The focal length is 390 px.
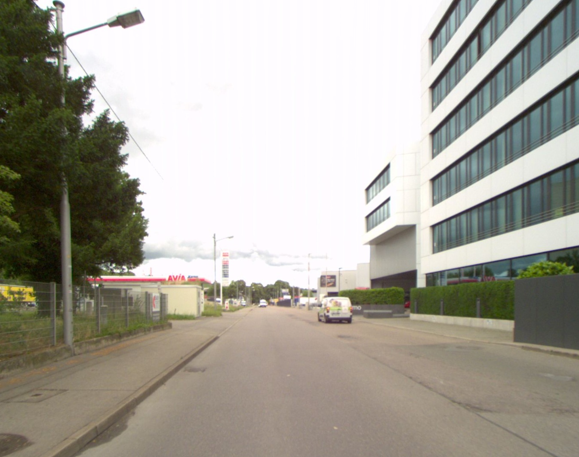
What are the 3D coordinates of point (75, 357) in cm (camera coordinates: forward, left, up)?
(916, 527, -316)

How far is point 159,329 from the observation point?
55.6 feet

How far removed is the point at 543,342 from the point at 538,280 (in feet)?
5.94

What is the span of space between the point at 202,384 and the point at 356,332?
39.6ft

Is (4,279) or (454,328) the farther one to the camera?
(454,328)

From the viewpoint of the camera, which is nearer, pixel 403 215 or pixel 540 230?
pixel 540 230

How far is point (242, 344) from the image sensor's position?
1463cm

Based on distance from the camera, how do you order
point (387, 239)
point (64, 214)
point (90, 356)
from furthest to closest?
point (387, 239) > point (64, 214) > point (90, 356)

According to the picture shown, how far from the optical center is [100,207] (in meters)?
10.5

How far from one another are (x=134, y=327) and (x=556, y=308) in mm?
13505

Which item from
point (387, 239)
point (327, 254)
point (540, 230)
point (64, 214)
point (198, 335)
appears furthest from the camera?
point (327, 254)

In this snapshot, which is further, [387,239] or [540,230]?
[387,239]

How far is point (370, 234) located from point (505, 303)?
30459 mm

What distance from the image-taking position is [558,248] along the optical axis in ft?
56.6

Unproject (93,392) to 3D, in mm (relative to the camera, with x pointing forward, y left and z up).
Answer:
(6344, 3398, -2832)

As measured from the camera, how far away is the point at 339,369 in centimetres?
867

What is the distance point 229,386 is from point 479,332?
13.2 m

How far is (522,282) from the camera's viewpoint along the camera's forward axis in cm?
1167

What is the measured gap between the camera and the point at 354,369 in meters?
8.66

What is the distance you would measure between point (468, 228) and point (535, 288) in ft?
49.1

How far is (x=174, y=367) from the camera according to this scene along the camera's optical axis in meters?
8.86

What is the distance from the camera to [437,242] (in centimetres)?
3035

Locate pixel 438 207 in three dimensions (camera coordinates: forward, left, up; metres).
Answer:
(29.49, -10.91, 1.38)
